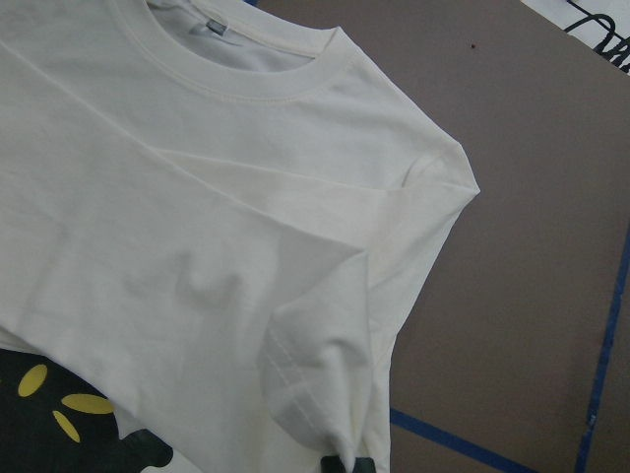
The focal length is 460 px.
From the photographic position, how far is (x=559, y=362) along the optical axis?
373 mm

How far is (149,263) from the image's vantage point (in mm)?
288

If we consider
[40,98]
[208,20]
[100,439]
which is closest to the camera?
[100,439]

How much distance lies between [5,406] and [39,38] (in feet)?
0.750

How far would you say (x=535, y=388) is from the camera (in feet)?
1.184

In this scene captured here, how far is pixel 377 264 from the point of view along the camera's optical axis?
1.110 ft

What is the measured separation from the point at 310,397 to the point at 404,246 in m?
0.203

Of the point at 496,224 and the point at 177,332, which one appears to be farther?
the point at 496,224

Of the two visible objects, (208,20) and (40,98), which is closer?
(40,98)

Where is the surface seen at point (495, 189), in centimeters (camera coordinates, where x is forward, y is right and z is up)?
(38.5, 15.2, 4.2)

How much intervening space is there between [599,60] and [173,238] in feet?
1.466

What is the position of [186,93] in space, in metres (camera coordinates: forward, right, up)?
(0.320, -0.090, 0.102)

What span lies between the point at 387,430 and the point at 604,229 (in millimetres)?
274

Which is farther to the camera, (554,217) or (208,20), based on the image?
(554,217)

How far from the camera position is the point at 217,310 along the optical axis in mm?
294

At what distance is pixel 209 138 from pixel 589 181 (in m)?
0.340

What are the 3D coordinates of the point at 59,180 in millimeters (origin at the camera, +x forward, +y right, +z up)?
(284, -159, 36)

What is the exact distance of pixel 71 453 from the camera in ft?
0.839

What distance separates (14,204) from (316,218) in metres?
0.190

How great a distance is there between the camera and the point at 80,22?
0.308m

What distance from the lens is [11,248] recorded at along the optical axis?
0.877 ft

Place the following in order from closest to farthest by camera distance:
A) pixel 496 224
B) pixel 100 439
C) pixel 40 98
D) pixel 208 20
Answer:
pixel 100 439
pixel 40 98
pixel 208 20
pixel 496 224

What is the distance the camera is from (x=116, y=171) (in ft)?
0.967
